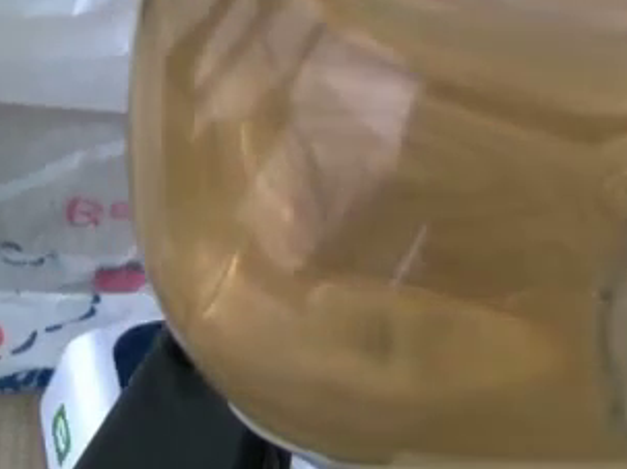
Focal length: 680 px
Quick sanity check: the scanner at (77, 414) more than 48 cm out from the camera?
no
